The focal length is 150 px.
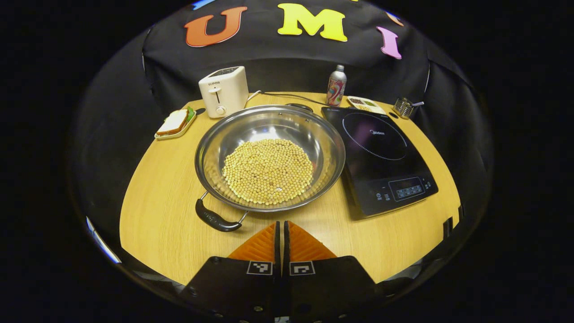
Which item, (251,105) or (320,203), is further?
(251,105)

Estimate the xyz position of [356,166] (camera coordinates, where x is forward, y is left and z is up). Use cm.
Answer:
(23.7, -12.7, -0.5)

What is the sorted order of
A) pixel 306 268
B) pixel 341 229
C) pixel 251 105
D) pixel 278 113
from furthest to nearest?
pixel 251 105 → pixel 278 113 → pixel 341 229 → pixel 306 268

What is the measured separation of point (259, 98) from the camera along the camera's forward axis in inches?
20.03

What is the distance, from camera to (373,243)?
177 millimetres

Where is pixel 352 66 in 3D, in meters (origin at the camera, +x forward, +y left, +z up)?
(0.498, -0.329, 0.547)

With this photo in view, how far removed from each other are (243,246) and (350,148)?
260 millimetres

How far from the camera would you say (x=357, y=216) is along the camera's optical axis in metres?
0.215

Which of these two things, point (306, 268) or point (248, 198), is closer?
point (306, 268)

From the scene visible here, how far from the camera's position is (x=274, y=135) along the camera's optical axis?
12.83 inches

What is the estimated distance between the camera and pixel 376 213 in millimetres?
179

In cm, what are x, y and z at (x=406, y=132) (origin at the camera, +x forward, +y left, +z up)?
(38.6, -45.7, 13.4)

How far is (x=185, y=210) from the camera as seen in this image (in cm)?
20.9

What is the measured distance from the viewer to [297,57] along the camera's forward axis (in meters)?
0.446

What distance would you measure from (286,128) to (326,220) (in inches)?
9.19

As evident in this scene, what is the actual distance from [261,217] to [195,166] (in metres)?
0.141

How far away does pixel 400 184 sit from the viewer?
20.8 cm

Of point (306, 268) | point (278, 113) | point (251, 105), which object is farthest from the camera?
point (251, 105)

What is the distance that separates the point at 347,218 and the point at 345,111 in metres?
0.327

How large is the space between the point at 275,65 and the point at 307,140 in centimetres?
45.8

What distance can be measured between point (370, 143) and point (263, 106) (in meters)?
0.257

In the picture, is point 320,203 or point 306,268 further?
point 320,203

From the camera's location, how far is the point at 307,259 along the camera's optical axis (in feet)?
0.262
